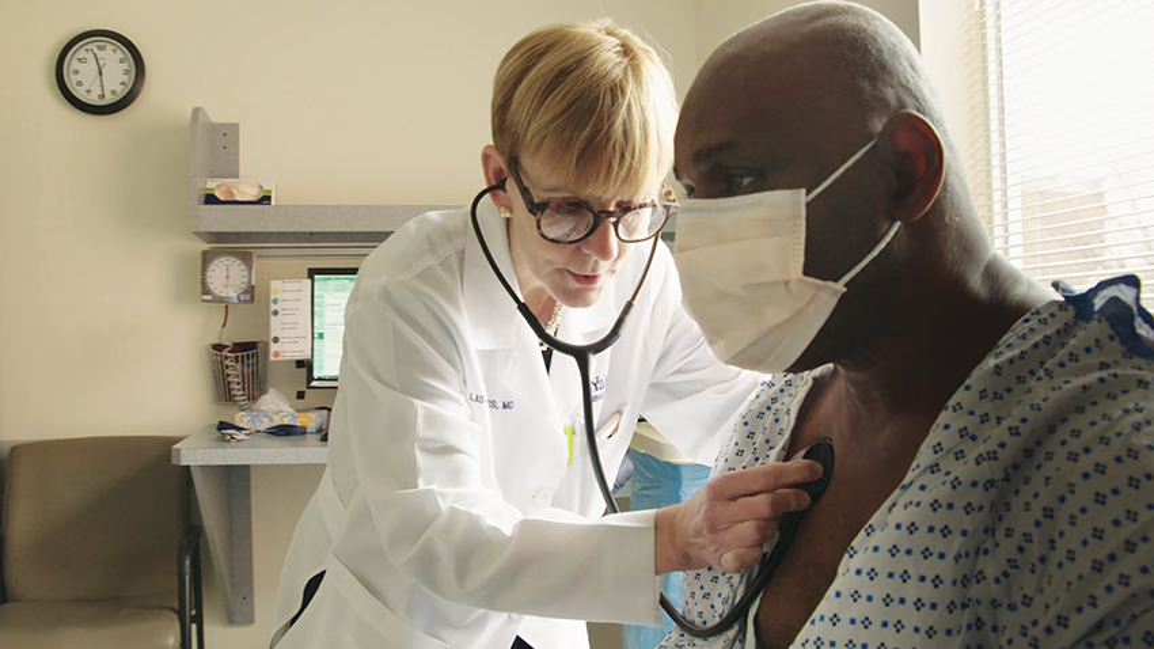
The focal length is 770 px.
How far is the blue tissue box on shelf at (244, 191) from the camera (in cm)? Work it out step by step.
Opposite edges: (204, 191), (276, 192)
Real size ≈ 24.6 cm
Size in the image = √((276 - 204)² + (192 - 191)²) = 72 px
Distance = focal length · real size / size in the image = 770 · 24.6 / 72 = 263.1 cm
